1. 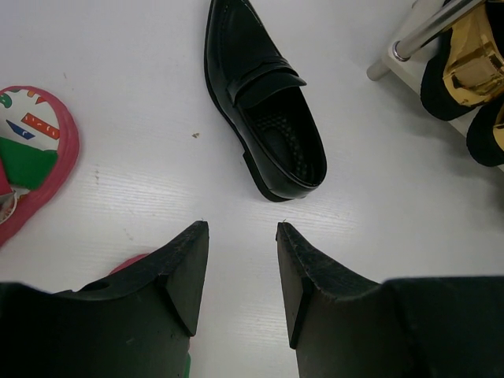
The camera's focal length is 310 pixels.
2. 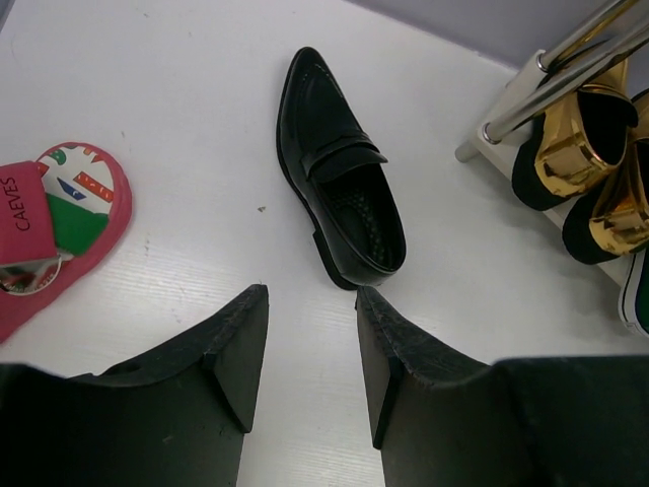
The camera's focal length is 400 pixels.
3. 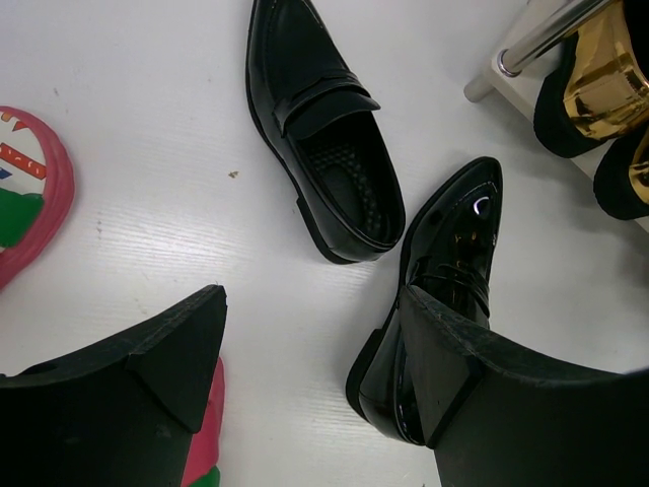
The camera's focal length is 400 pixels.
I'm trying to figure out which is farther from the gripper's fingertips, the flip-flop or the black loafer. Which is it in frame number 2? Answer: the flip-flop
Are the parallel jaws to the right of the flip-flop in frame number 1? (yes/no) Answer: yes
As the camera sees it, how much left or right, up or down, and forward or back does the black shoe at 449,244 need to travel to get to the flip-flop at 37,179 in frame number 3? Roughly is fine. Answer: left: 0.36 meters, up: 0.05 meters and back: 0.06 meters
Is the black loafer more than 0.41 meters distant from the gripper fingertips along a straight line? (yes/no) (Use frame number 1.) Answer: no
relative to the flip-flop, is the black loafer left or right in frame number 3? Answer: right
